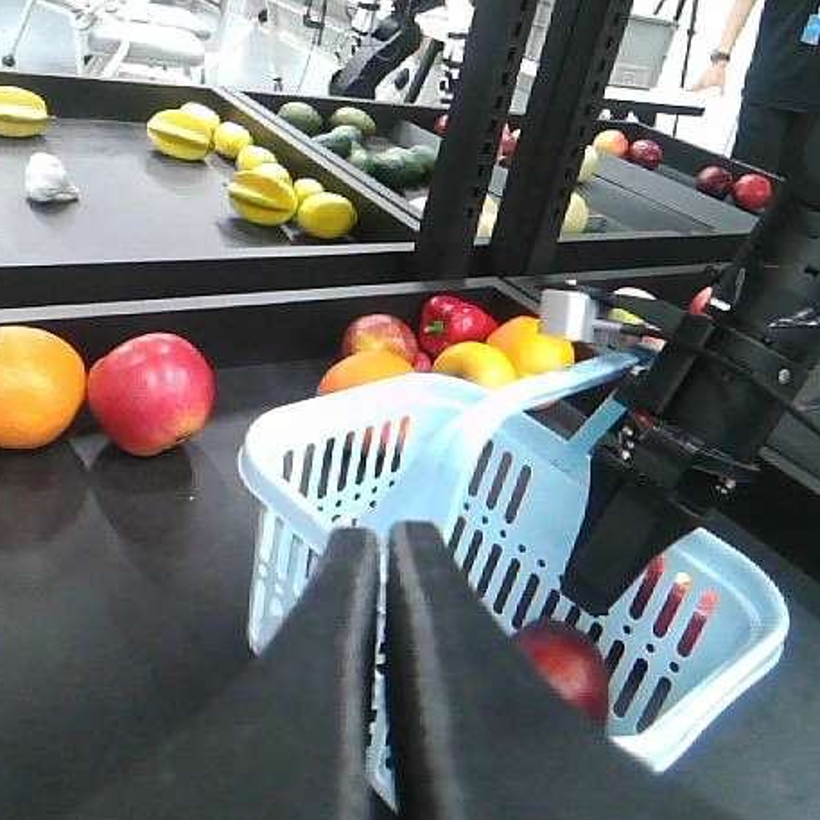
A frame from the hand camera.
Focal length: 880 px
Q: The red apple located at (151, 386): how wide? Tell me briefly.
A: Looks like 92mm.
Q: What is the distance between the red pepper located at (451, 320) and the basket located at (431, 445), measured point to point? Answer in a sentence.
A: That's roughly 563mm.
